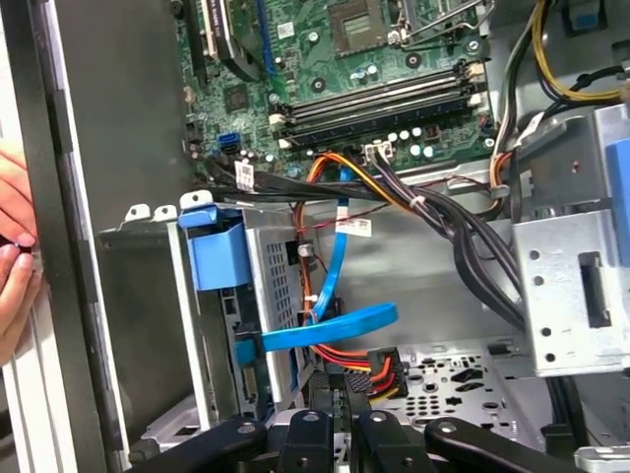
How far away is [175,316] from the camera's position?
285 mm

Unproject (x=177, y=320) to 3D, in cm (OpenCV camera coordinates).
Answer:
(-9.9, 5.8, 28.6)

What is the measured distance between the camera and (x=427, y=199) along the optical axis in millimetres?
246

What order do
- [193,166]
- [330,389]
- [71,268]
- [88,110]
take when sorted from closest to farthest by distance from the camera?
[330,389] → [71,268] → [88,110] → [193,166]

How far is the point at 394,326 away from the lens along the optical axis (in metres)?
0.33

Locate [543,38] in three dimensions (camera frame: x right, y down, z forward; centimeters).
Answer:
(16.9, -14.7, 28.2)

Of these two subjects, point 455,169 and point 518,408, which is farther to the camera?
point 455,169

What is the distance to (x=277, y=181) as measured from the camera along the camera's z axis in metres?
0.26

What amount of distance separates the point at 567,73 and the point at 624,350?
0.22 metres

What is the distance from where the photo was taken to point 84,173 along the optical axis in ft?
0.64

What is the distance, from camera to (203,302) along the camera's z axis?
0.20 meters

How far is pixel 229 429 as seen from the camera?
0.11 m

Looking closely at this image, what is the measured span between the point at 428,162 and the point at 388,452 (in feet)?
0.80

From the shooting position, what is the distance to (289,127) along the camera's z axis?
1.042 feet

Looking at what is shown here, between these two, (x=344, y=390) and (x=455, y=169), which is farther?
(x=455, y=169)

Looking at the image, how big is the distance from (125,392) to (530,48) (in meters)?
0.34

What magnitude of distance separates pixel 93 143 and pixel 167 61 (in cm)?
15.3
